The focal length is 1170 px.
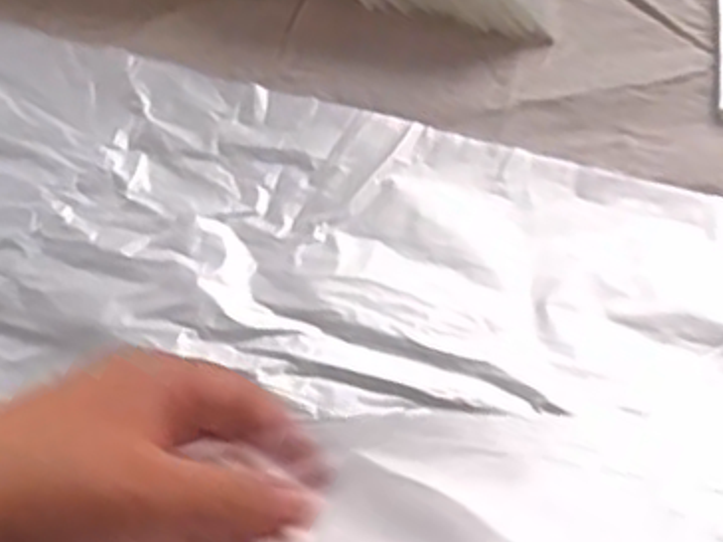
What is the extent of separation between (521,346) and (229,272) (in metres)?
0.115

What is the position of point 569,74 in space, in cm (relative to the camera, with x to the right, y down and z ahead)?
(9.4, -8.9, 53.0)

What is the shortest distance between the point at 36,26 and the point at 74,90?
0.177 feet

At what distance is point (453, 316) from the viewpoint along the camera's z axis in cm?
45.3

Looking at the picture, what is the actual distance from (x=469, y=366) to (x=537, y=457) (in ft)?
0.258

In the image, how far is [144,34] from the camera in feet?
1.775

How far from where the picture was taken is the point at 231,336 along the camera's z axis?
0.444 metres

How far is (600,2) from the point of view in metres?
0.556

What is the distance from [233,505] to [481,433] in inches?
3.24

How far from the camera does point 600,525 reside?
353 mm

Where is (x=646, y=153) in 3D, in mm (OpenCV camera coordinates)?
(121, -50, 501)

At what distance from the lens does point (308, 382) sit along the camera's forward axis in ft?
1.429

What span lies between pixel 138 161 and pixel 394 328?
0.132m

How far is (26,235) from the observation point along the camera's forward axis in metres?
0.467

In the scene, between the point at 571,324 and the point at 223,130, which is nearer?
the point at 571,324

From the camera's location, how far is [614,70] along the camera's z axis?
53.2 cm

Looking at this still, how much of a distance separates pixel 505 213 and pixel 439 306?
2.04 inches

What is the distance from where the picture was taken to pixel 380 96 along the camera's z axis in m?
0.518

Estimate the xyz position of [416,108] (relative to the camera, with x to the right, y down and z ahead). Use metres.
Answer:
(0.024, -0.072, 0.515)

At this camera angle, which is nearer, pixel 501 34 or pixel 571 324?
pixel 571 324
